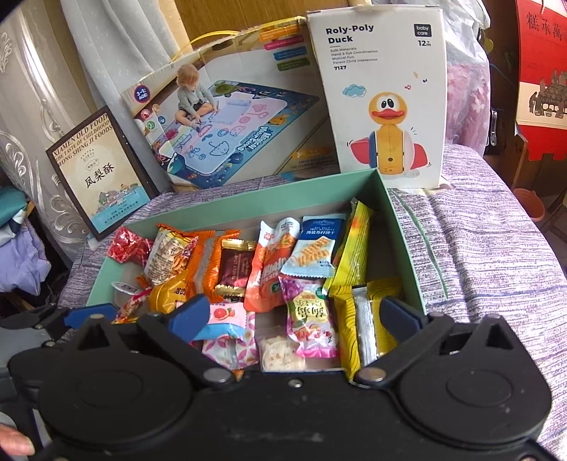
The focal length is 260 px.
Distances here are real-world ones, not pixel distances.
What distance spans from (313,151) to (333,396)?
0.379 meters

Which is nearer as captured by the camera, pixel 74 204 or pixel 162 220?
pixel 162 220

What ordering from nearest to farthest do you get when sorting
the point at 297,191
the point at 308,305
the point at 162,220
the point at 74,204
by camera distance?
the point at 308,305 → the point at 297,191 → the point at 162,220 → the point at 74,204

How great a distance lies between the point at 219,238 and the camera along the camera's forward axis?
31.5 centimetres

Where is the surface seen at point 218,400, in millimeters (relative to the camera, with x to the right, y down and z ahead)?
(-16, 36, 47)

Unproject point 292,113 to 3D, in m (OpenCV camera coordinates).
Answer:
(-0.001, -0.169, 0.346)

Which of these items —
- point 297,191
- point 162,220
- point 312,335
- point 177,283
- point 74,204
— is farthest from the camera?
point 74,204

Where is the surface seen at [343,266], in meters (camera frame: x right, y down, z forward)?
(0.048, 0.031, 0.247)

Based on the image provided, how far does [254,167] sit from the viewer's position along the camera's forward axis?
1.369ft

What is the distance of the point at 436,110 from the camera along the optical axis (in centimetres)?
23.8

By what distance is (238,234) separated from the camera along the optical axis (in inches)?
13.22

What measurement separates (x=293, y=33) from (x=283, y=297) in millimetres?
313

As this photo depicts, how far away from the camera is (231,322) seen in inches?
9.14

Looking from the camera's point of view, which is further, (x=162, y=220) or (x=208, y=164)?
(x=208, y=164)

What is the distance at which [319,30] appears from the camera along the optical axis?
0.200 meters

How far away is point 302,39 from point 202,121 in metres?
0.190

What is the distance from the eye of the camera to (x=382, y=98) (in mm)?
246

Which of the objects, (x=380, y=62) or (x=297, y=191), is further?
(x=297, y=191)

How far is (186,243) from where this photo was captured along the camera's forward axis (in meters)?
0.301

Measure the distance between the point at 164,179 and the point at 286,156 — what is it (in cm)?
25.0

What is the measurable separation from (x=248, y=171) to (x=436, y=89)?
309mm

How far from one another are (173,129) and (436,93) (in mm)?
373

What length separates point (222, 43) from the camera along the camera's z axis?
0.272 m
